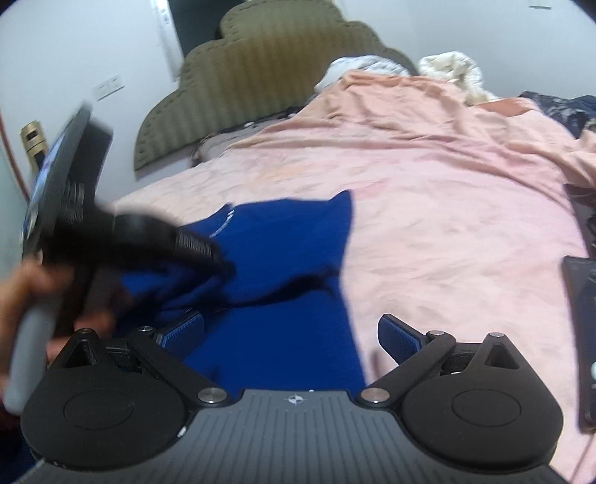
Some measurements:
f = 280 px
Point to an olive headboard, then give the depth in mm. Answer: (261,82), 1392 millimeters
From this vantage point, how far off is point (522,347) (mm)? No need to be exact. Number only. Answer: 131
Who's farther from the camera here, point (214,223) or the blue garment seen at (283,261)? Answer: point (214,223)
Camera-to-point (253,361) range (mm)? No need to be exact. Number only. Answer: 183
